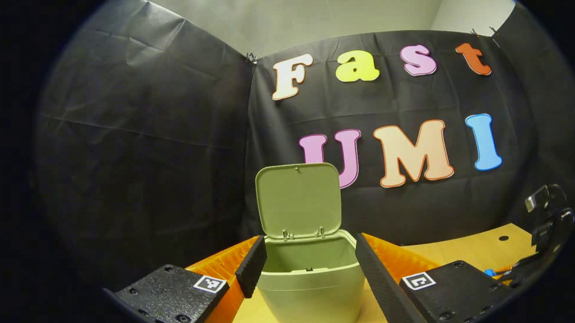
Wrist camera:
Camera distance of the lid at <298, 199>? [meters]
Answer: 0.421m
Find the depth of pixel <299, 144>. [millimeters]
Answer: 936mm
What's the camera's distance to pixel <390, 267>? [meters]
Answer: 0.081m
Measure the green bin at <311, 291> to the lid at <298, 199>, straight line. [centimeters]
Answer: 23.7cm
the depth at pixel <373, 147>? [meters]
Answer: 0.759m
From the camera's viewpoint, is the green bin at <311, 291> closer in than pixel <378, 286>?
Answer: Nope
